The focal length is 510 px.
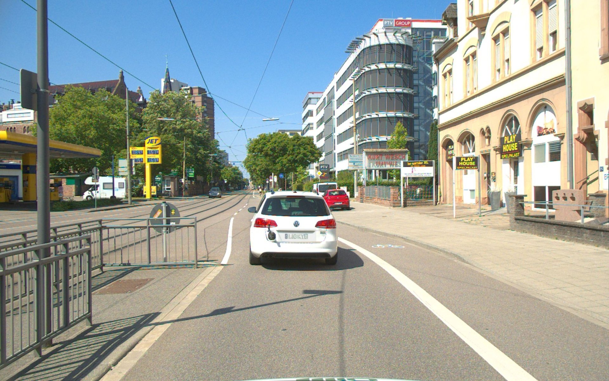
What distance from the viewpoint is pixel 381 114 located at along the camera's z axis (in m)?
69.4

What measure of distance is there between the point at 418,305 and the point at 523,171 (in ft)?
56.1

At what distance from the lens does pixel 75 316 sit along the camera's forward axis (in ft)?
17.2

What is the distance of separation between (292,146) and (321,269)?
63.4 metres

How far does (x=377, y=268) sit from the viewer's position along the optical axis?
9805mm

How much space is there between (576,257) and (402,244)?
4837 millimetres

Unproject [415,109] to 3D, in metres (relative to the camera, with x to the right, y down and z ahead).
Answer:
(15.64, -10.93, 75.53)

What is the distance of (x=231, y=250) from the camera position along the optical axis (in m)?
12.8

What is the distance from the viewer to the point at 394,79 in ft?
227

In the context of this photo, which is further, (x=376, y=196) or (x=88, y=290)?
(x=376, y=196)

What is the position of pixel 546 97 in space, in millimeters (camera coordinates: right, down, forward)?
(9057, -3245, 19540)

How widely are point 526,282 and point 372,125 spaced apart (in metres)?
61.9

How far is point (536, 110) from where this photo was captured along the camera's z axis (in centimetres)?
2066

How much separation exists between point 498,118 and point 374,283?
18.1 metres

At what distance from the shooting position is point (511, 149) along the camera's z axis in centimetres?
2277

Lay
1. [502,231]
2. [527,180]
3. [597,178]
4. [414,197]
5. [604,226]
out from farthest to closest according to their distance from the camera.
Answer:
[414,197] > [527,180] > [597,178] > [502,231] > [604,226]

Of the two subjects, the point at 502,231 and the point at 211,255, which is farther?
the point at 502,231

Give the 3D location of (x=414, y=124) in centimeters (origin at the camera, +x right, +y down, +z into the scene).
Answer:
(1553, -884, 7608)

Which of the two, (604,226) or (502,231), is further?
(502,231)

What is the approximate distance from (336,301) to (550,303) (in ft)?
9.51

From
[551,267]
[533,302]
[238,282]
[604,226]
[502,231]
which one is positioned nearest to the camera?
[533,302]

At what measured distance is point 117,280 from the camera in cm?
870

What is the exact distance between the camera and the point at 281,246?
8912 mm
